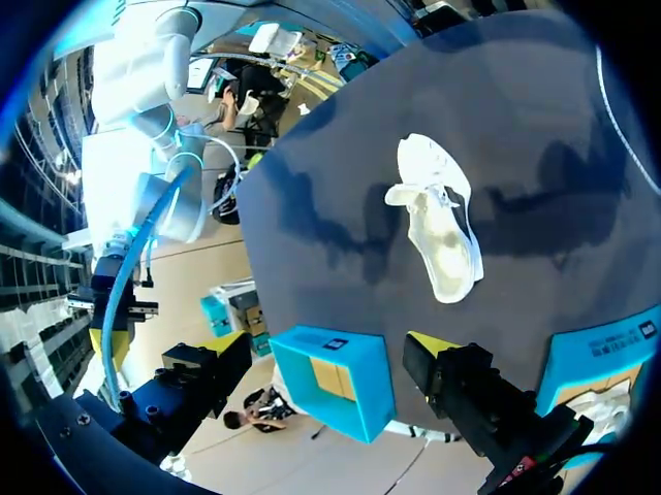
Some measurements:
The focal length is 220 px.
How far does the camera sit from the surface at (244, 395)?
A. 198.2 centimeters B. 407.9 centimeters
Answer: A
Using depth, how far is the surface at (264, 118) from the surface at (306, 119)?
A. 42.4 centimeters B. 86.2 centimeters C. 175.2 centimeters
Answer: C
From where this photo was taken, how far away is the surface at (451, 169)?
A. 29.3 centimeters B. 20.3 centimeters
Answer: A
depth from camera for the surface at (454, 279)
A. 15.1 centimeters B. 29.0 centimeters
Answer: B
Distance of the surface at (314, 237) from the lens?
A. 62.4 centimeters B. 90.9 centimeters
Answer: A
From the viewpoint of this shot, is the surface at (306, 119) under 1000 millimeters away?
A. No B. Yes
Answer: B
